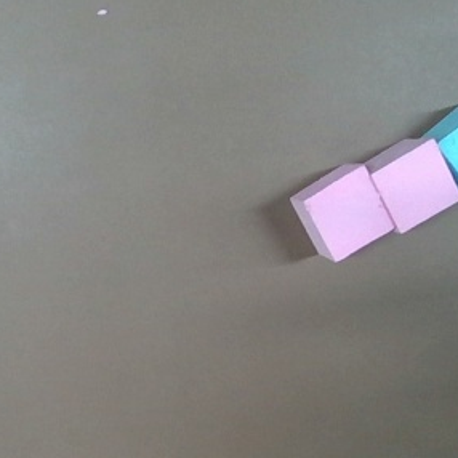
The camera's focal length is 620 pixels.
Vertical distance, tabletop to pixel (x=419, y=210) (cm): 6.3
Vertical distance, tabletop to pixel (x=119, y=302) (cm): 0.0
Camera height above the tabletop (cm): 60.4
